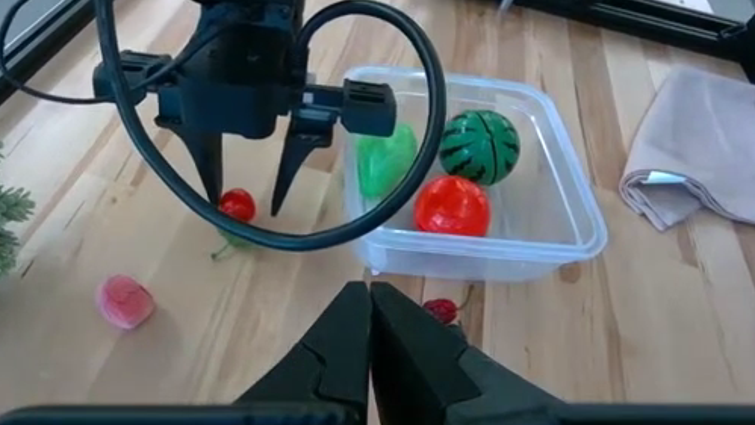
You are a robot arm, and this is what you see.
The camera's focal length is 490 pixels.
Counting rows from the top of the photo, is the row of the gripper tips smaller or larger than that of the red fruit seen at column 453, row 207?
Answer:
larger
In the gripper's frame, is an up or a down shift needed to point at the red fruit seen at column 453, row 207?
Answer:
down
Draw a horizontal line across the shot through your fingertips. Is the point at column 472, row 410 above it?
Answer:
no
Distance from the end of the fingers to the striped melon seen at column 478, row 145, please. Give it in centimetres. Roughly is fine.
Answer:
about 26 cm
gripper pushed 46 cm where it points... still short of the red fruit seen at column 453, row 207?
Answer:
no
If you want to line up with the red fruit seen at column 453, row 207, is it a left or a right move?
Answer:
right
